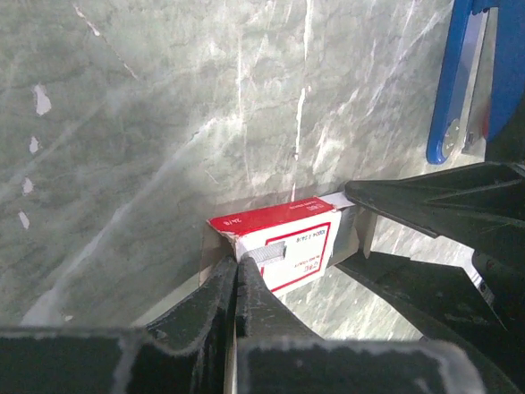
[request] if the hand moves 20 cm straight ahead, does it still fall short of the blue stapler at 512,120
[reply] Nope.
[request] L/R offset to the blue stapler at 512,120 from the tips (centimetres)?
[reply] Probably 16.7 cm right.
